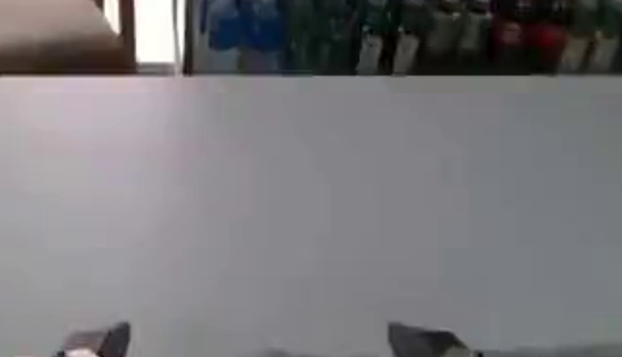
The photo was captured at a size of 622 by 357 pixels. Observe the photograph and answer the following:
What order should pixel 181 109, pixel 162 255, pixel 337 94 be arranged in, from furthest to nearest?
pixel 337 94 > pixel 181 109 > pixel 162 255

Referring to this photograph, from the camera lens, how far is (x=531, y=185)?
40.3 centimetres

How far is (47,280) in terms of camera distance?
28.4cm

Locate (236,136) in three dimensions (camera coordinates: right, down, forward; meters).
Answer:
(-0.048, -0.026, 0.402)

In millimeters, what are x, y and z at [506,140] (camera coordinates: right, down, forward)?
(126, -25, 442)

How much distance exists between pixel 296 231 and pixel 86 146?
0.140 metres

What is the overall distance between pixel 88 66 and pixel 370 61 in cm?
54.5

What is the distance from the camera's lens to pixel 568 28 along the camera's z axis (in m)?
1.360

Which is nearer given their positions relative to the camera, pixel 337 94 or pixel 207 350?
pixel 207 350

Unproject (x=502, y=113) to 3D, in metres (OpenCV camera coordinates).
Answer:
(0.131, -0.046, 0.471)

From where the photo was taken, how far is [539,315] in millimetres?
315

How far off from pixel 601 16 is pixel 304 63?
608 millimetres

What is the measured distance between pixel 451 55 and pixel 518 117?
35.36 inches

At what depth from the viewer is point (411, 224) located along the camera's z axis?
0.356m

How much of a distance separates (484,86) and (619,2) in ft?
3.354

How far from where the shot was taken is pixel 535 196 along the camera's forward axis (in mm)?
393

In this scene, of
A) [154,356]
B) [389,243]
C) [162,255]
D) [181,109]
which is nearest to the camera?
[154,356]

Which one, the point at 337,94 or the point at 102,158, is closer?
the point at 102,158

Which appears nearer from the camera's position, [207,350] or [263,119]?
[207,350]

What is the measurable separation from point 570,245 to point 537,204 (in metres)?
0.034

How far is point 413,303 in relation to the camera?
0.309 m

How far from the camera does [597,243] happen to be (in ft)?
1.198

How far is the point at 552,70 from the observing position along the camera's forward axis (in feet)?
4.599
